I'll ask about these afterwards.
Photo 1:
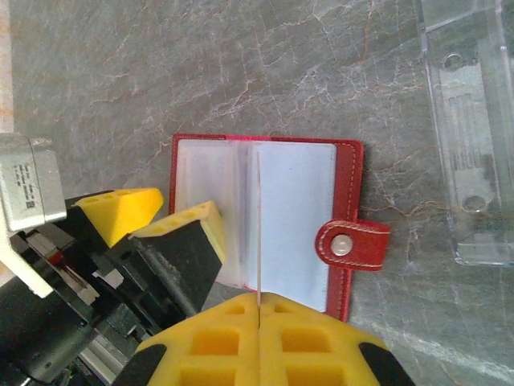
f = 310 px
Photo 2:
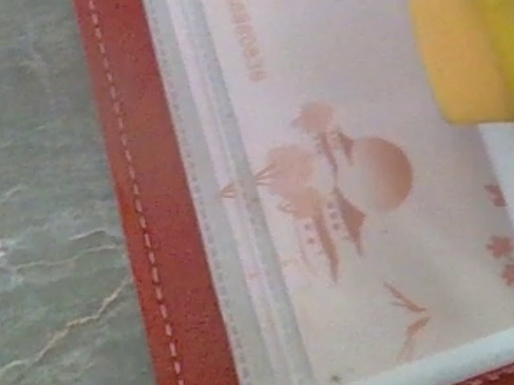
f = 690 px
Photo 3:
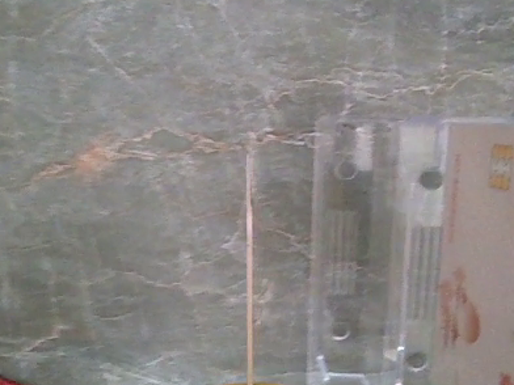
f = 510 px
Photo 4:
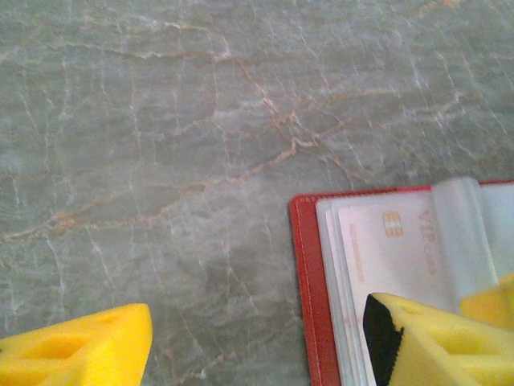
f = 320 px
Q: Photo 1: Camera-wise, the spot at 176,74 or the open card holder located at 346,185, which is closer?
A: The nearer one is the open card holder located at 346,185.
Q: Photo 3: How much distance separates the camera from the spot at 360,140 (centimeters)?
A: Its depth is about 18.5 centimetres.
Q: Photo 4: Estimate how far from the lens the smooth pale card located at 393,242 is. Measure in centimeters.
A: The camera is 15.3 centimetres from the smooth pale card located at 393,242.
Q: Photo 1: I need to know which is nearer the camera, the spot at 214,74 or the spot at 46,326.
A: The spot at 46,326, it seems.
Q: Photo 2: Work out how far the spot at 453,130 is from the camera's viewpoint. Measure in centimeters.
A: Roughly 11.2 centimetres.
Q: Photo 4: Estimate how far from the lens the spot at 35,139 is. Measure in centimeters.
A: Approximately 16.2 centimetres.
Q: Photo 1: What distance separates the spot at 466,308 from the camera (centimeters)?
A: It's about 13.8 centimetres away.
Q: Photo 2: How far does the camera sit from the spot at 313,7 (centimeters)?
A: Depth: 11.8 centimetres.
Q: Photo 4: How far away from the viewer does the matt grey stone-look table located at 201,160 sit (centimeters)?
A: Approximately 16.6 centimetres.
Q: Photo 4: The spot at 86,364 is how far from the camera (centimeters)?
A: Roughly 6.1 centimetres.
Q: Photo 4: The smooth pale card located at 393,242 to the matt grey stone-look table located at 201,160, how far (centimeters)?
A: It's about 10.4 centimetres.
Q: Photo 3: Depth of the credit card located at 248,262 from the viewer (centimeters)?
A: 18.8 centimetres or so.
